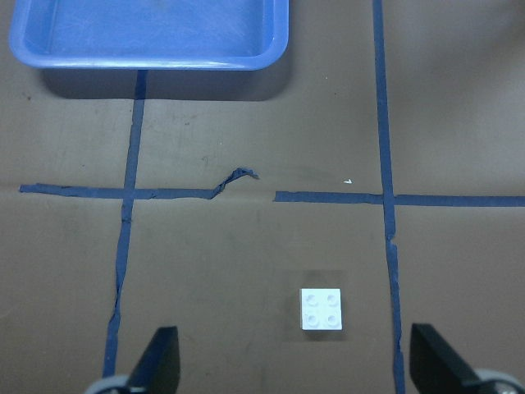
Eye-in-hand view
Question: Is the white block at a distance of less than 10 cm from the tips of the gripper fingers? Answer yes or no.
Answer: no

